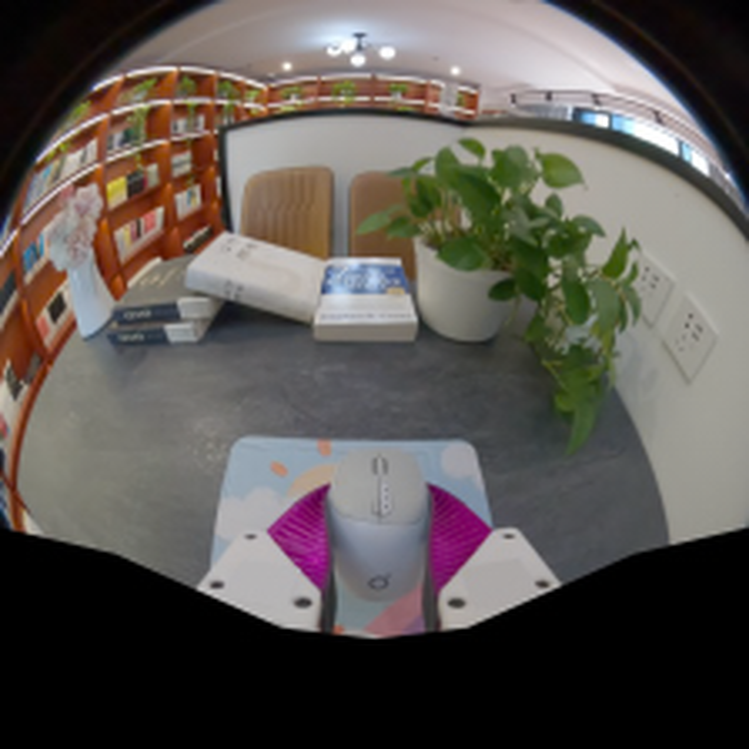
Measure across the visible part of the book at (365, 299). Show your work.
Actual size ≈ 12.9 cm
Opposite edges: (322, 299), (409, 299)
Size in the image = 409 − 322 = 87 px
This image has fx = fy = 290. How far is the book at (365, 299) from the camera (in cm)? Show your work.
Depth = focal length × actual size ÷ size in the image = 290 × 12.9 ÷ 87 = 43.0 cm
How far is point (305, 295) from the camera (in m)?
0.405
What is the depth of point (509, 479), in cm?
26.6
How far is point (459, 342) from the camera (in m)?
0.413
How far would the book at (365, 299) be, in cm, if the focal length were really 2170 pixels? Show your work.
Depth = focal length × actual size ÷ size in the image = 2170 × 12.9 ÷ 87 = 321.8 cm
